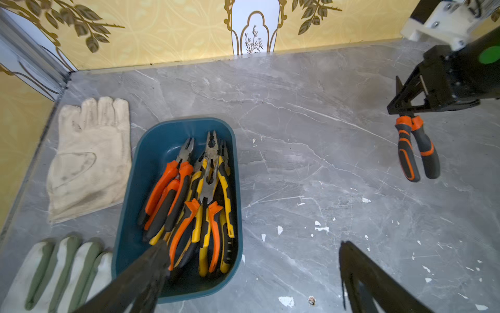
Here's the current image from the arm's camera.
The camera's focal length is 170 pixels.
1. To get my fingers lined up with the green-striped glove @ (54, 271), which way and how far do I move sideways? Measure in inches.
Left by 11.6 in.
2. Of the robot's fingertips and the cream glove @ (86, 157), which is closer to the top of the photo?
The cream glove @ (86, 157).
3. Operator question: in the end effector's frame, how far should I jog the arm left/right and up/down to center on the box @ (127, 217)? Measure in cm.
Left by 17.5 cm and down by 10.0 cm.
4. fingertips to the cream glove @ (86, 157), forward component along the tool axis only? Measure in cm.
About 23.5 cm.
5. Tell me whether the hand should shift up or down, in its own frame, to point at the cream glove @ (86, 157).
Down.
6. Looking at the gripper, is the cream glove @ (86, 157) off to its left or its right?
Left.
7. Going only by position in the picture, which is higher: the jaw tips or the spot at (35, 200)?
The spot at (35, 200).
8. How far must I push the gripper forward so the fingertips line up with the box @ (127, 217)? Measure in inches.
About 4.6 in.
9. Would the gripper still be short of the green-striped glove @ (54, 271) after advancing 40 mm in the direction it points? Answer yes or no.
Yes.
